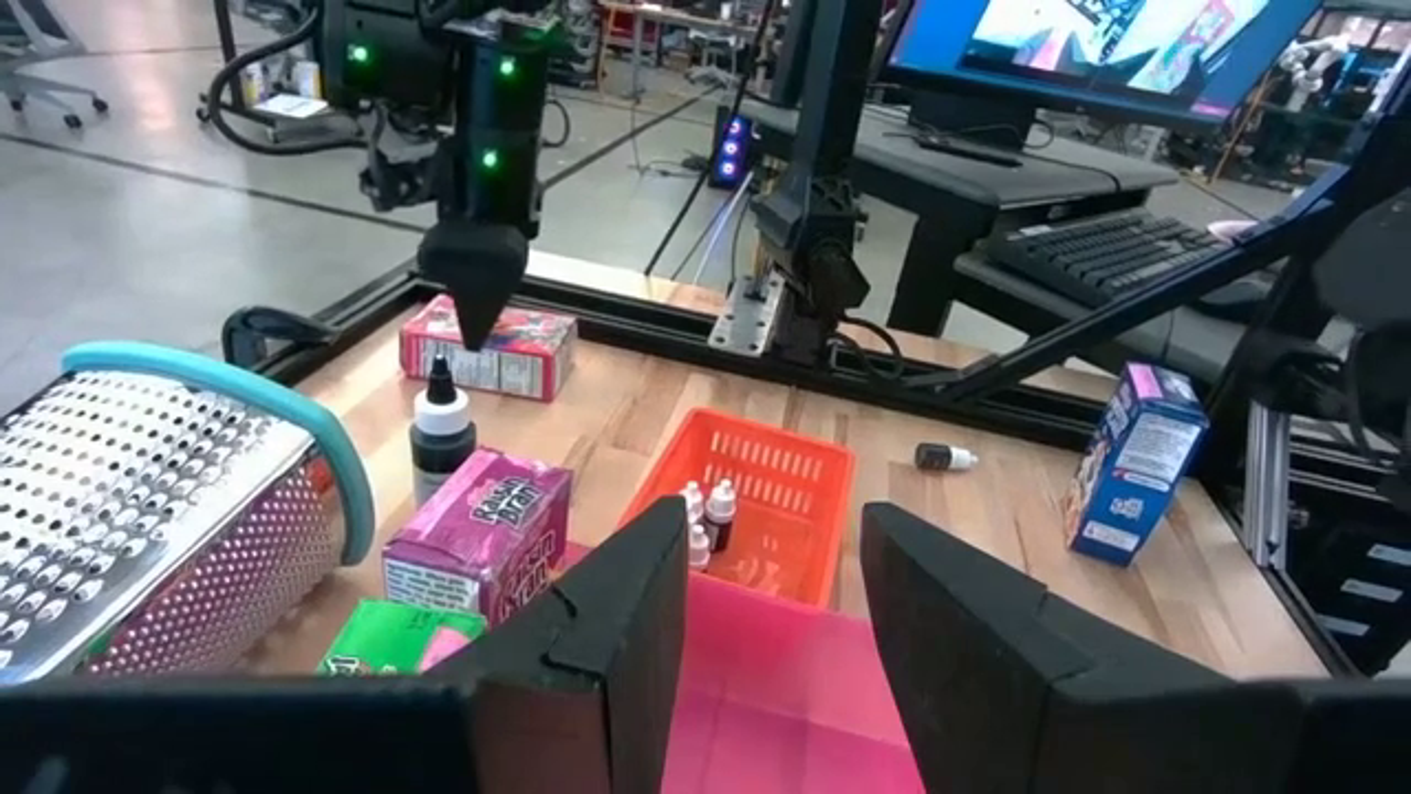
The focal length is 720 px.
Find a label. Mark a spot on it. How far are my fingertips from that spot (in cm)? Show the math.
Where the fingertips would meet: at (777, 529), depth ~ 11.0 cm
Label: at (1162, 440), depth ~ 44.8 cm
Ahead = object depth - fingertip depth = 44.8 - 11.0 = 33.8 cm
Right of the fingertips ~ 27.5 cm
Down from the fingertips ~ 0.3 cm
Straight-line distance = sqrt(ahead**2 + right**2 + down**2) = sqrt(33.8**2 + 27.5**2 + 0.3**2) = 43.6 cm
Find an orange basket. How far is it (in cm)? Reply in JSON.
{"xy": [785, 470], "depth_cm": 47.7}
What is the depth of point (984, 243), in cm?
84.2
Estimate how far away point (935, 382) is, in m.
0.63
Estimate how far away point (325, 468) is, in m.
0.33
